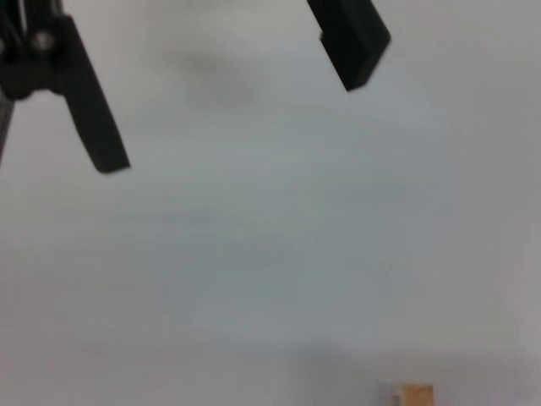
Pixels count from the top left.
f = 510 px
(1) From where the camera is, is pixel [239, 30] the more distant one compared to pixel [440, 242]? (Y/N)
Solution: Y
(2) what is distance of pixel [194, 55] to the camera
Solution: roughly 255mm
(3) From this vantage point, how far off is pixel [125, 216]?
Solution: roughly 224mm
(4) I'd like the distance from the camera to pixel [516, 42].
Solution: roughly 259mm
